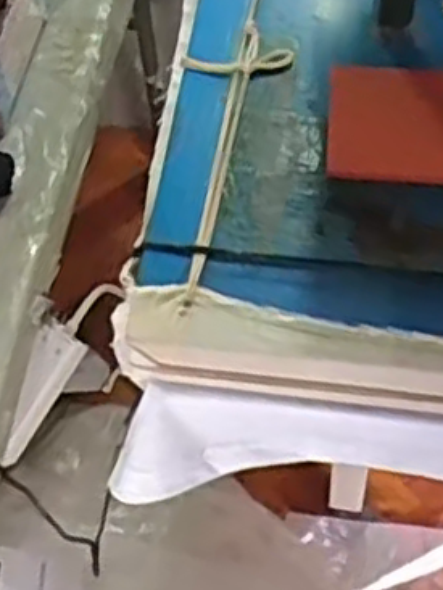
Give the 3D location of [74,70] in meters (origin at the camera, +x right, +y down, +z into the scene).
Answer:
(-0.129, -0.197, 0.830)

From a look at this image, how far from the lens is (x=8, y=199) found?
0.770 metres

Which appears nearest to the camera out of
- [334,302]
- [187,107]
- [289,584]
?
[334,302]

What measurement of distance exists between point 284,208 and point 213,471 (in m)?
0.170

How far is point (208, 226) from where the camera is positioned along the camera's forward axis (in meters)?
0.525

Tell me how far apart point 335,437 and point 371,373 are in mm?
94

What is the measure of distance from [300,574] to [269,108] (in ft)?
1.998

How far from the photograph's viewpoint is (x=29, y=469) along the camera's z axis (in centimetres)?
106.8

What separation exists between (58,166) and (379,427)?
35.6cm

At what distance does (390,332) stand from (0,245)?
368 millimetres

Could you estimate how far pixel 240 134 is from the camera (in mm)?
564

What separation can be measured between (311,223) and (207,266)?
0.202 feet

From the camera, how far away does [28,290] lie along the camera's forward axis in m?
0.736

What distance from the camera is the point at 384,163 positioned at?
54.0 cm

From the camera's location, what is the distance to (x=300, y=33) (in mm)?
589

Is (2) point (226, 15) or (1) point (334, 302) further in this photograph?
(2) point (226, 15)

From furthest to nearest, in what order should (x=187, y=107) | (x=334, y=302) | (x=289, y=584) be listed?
(x=289, y=584) > (x=187, y=107) > (x=334, y=302)

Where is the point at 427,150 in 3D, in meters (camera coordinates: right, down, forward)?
(0.114, -0.080, 0.537)

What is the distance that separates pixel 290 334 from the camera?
1.624 ft

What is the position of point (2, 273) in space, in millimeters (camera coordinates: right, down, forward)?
(-167, -17, 737)

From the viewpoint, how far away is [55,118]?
80.0cm

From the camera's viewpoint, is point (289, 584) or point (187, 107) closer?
point (187, 107)
